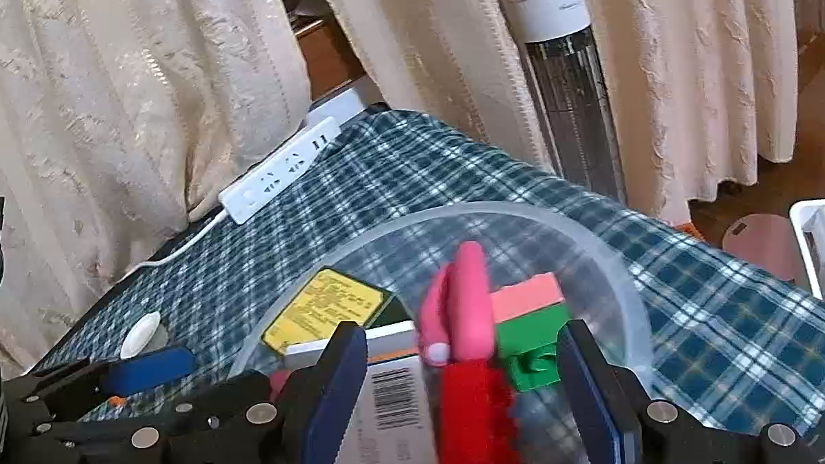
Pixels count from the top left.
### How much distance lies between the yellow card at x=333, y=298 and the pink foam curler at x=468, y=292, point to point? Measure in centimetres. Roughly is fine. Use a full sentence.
The distance from the yellow card at x=333, y=298 to the pink foam curler at x=468, y=292 is 9 cm.

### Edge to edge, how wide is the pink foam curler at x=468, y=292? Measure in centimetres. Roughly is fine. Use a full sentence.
The span of the pink foam curler at x=468, y=292 from edge to edge is 2 cm.

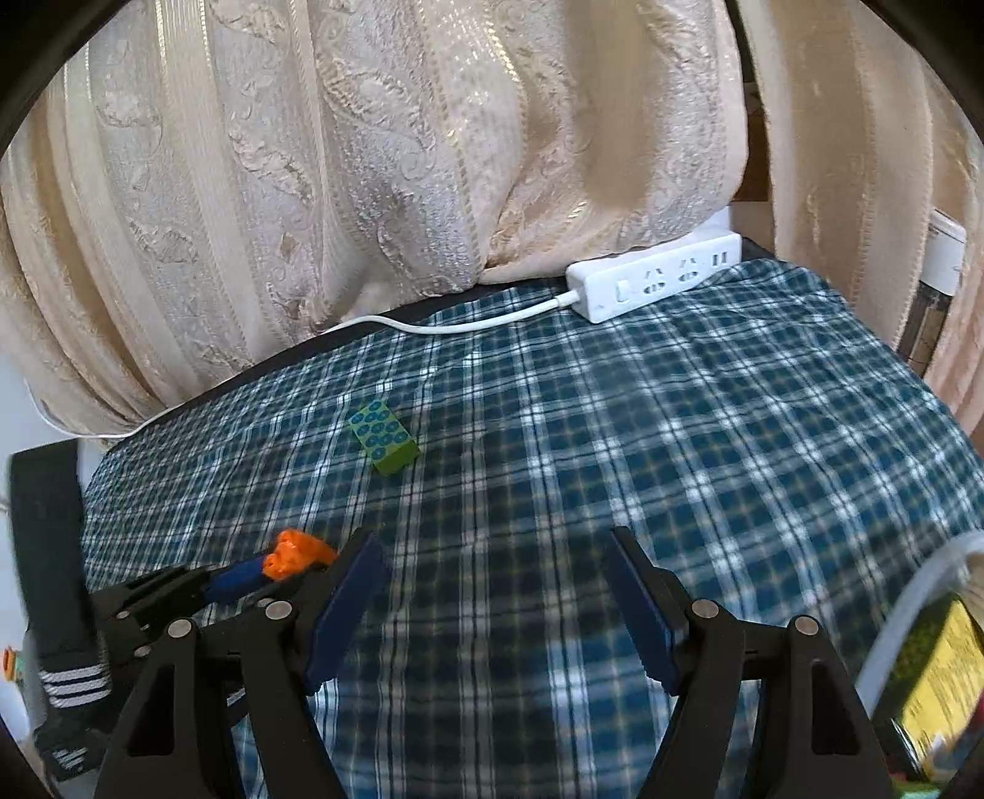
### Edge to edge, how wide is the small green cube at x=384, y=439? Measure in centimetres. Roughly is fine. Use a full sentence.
The span of the small green cube at x=384, y=439 from edge to edge is 3 cm.

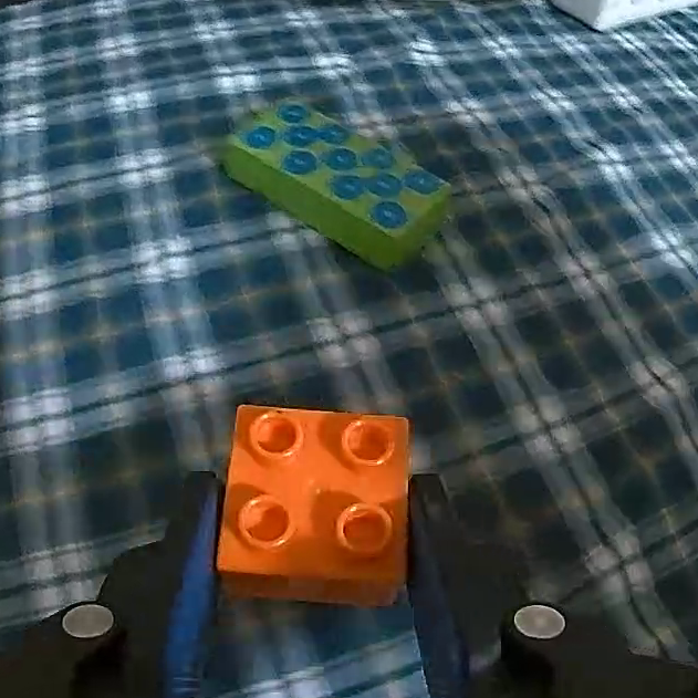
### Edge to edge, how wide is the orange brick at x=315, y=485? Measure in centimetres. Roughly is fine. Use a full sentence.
The span of the orange brick at x=315, y=485 from edge to edge is 3 cm.

